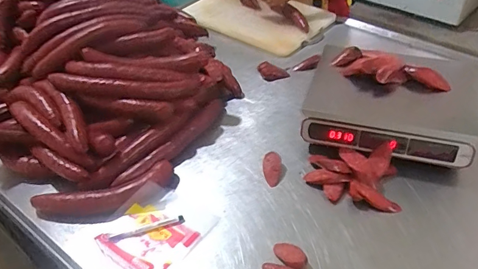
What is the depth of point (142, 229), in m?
0.730
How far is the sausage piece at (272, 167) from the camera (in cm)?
83.4
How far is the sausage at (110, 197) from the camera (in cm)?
76.8
